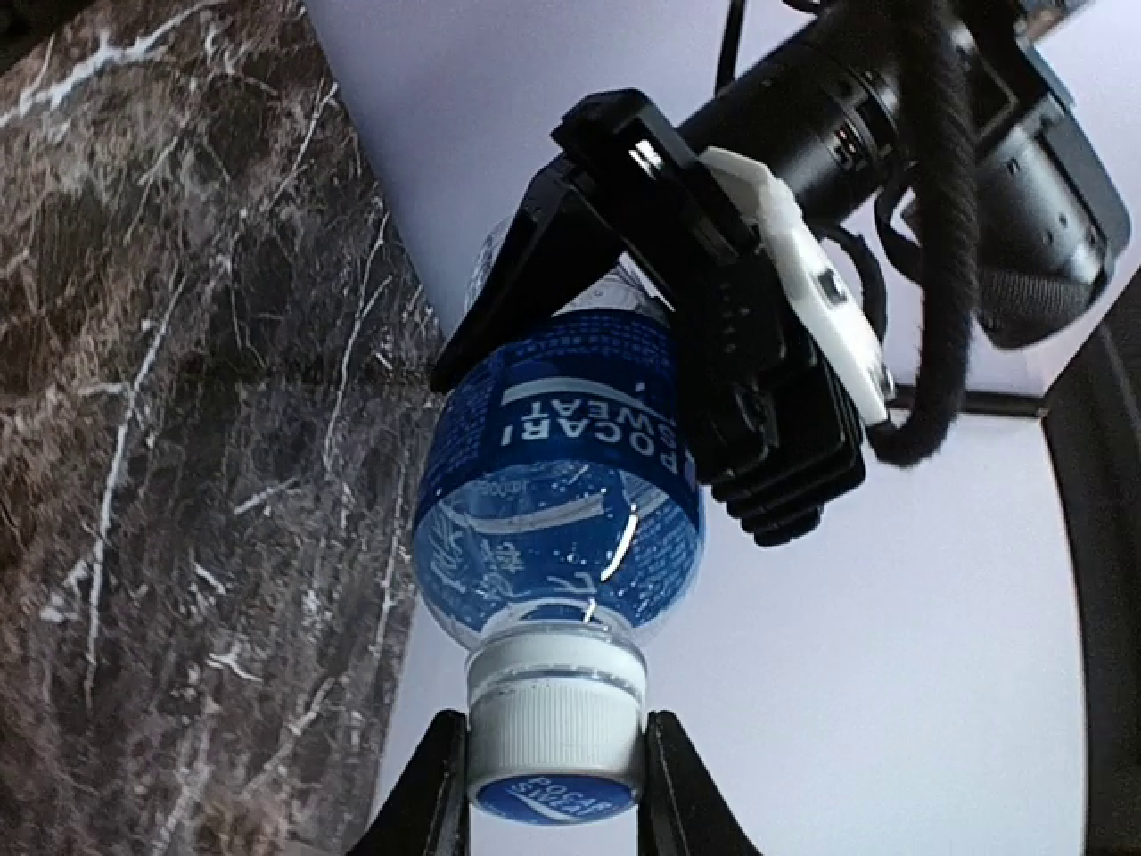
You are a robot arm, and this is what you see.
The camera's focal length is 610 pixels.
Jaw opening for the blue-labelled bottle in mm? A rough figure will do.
approx. 59 mm

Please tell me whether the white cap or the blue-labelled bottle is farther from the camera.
the blue-labelled bottle

